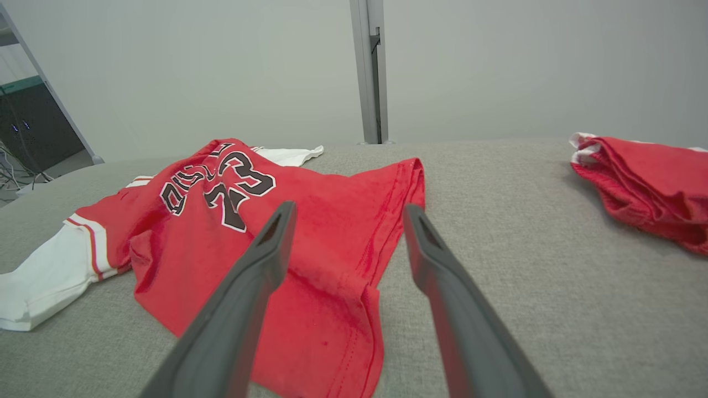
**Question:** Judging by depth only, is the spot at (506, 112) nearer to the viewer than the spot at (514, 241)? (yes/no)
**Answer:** No

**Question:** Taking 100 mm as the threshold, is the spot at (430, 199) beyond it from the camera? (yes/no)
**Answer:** Yes

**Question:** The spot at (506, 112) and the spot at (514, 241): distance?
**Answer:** They're about 510 mm apart.

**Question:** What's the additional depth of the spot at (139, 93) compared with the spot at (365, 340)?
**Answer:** Roughly 600 mm farther from the camera.

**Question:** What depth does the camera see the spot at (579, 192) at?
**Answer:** Somewhere near 248 mm.

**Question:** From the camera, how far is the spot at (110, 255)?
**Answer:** Its depth is about 221 mm.

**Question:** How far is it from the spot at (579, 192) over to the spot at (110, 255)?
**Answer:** It comes to 424 mm.

